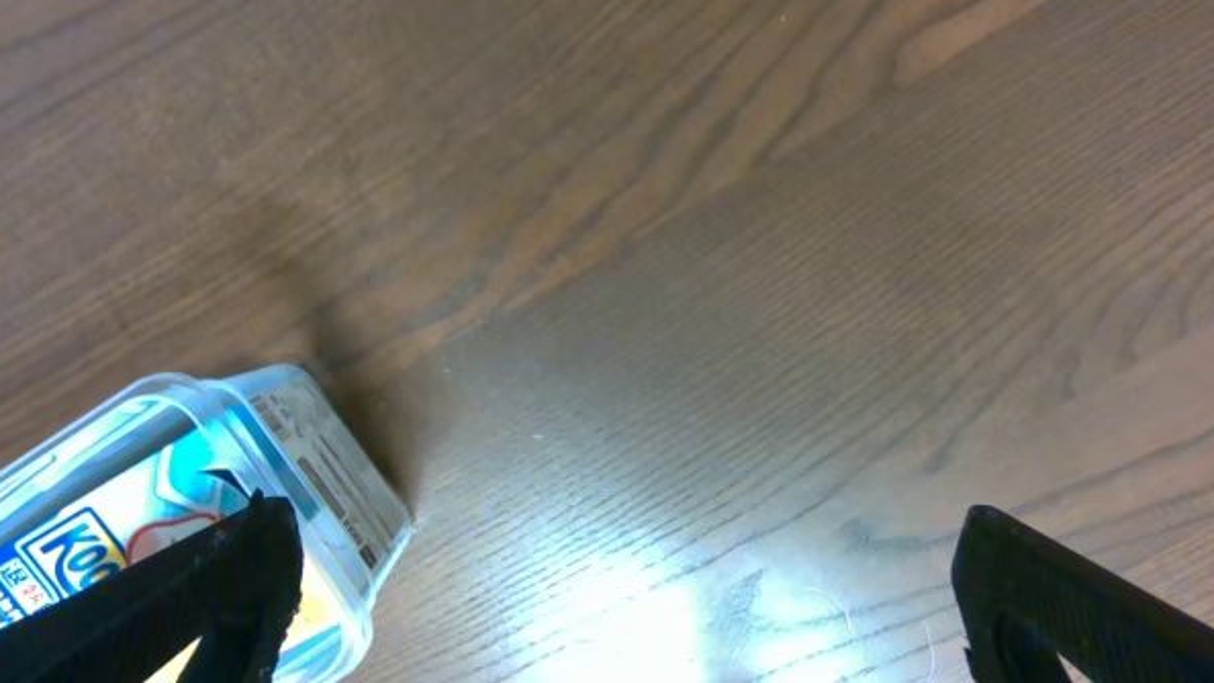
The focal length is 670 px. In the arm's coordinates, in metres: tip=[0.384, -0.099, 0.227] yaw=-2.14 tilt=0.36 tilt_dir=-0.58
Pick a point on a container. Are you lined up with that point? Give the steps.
Container: at (162, 461)
Where the gripper would land: (625, 352)
Error right in the picture ≈ -0.211 m
Error up in the picture ≈ -0.047 m
Picture right, in the arm's axes = (cos(yaw), sin(yaw)) = (cos(-2.14), sin(-2.14)) = (-0.539, -0.842)
Picture up, in the arm's axes = (-sin(yaw), cos(yaw)) = (0.842, -0.539)
Move = error right × picture right + error up × picture up = -0.211 × (-0.539, -0.842) + (-0.047) × (0.842, -0.539) = (0.074, 0.203) m
Goal = tip + move = (0.384, -0.099) + (0.074, 0.203) = (0.458, 0.104) m
Length of the move = √(0.074² + 0.203²) = 0.216 m
Lined up (within 0.02 m)? 0.216 ≥ 0.02, so no
